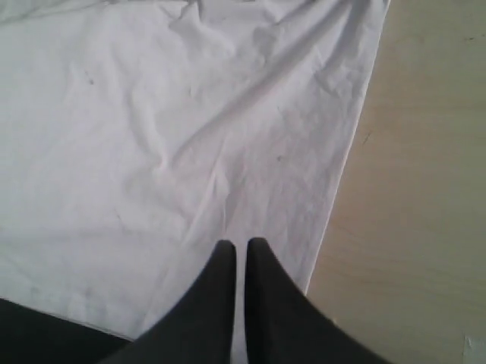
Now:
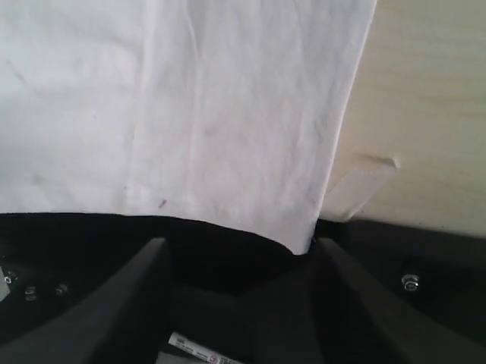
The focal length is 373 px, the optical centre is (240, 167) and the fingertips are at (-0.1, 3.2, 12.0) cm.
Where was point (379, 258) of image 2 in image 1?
out of view
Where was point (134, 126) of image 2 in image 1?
[168, 267]
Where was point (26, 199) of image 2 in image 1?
[72, 305]
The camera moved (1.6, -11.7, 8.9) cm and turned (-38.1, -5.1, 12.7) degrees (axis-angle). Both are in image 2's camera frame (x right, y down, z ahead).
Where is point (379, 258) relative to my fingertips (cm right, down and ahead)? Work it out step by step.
Match in image 1: out of view, so can't triangulate
Depth ≈ 20.7 cm
Right of the camera = (x - centre x) · depth / focal length = (379 - 240) · 20.7 / 373 = 7.7 cm
Down from the camera = (y - centre y) · depth / focal length = (258 - 167) · 20.7 / 373 = 5.1 cm
From the fingertips = (right, down, depth) - fingertips = (7.7, 5.1, 20.7) - (-0.1, 3.2, 12.0) = (7.8, 1.9, 8.7) cm
Between the fingers? no
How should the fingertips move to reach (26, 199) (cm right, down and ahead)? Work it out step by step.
Match in image 1: (72, 305)
Lens distortion: small
Corrected for the turn = (72, 305) rotated by (38.1, 5.1, -12.7) degrees = (122, 77)
Shift in y = 77 - 199 = -122 px
Pixels from centre = 77 - 167 = -90 px
Depth = (focal length · move down - pixels from centre · move ahead) / shift = (373 · (-11.7) - (-90) · 8.9) / (-122) = (-4364.1 - (-801)) / (-122) = -3563.1 / (-122) = 29.2 cm
Right of the camera ≈ -16.6 cm
Down from the camera ≈ 2.5 cm
From the fingertips = (right, down, depth) - fingertips = (-16.6, 2.5, 29.2) - (-0.1, 3.2, 12.0) = (-16.5, -0.7, 17.2) cm
Between the fingers? no
